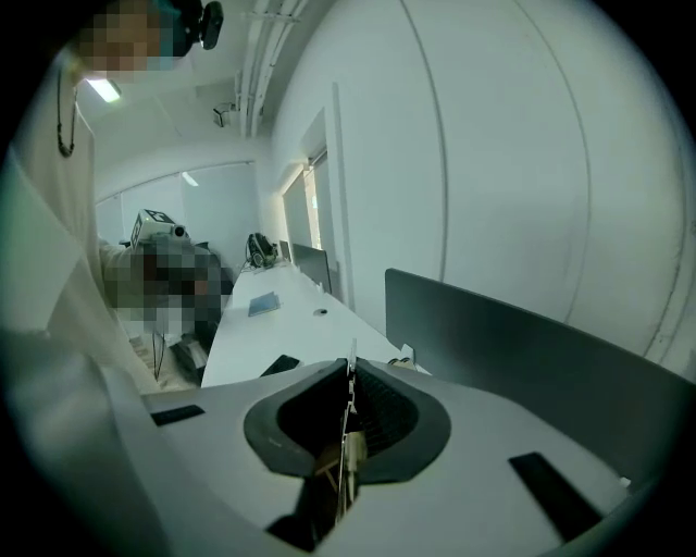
Does the gap between the lens and point (437, 293) exceed 200 millimetres?
yes
Is point (312, 236) less than 4000 millimetres away from where the picture was taken?
yes
Need depth of point (464, 367) from the camera.
267 millimetres
Point (347, 281) is how far from the camera?
829 millimetres
Point (415, 374) and point (417, 242): which one is nearer to the camera?
point (415, 374)
